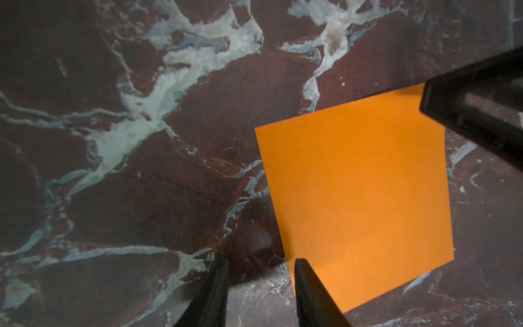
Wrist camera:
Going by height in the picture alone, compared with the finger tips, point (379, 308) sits lower.
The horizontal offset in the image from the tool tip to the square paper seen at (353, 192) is 6cm to the right.
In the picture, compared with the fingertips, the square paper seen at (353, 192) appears higher.
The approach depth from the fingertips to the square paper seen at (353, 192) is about 3cm.
